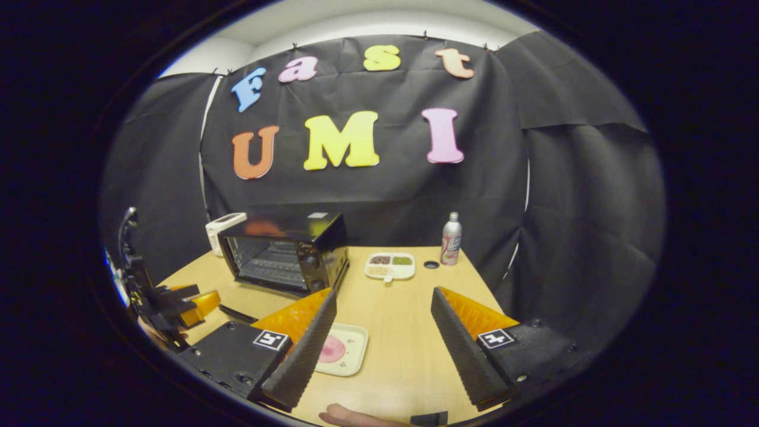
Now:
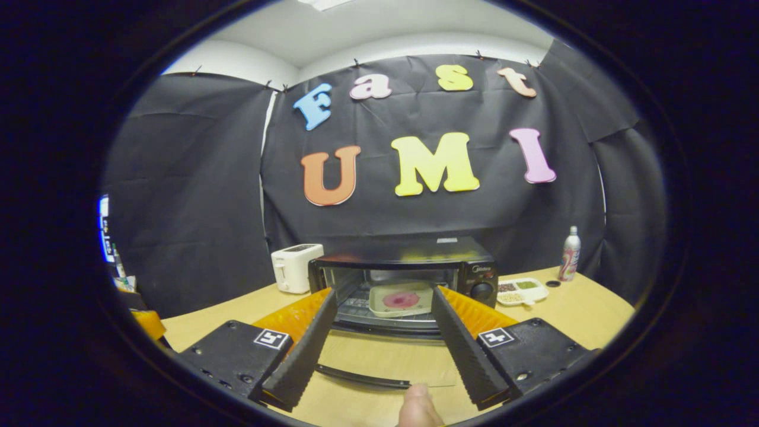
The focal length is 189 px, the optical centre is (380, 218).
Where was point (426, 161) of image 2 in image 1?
[333, 138]
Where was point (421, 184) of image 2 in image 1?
[325, 160]
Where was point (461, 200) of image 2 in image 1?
[361, 174]
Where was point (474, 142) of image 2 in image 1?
[382, 121]
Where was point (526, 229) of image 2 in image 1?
[423, 205]
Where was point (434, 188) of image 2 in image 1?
[336, 163]
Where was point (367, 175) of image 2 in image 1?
[283, 151]
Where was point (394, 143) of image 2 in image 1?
[307, 122]
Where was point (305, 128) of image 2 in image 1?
[237, 110]
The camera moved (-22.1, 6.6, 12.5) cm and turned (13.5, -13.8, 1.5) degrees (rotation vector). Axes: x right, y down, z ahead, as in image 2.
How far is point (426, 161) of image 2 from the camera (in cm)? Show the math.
In image 1: (333, 138)
Lens distortion: too large to triangulate
Depth ≈ 75.8 cm
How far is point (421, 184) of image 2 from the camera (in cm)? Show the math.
In image 1: (325, 160)
Lens distortion: too large to triangulate
Depth ≈ 76.4 cm
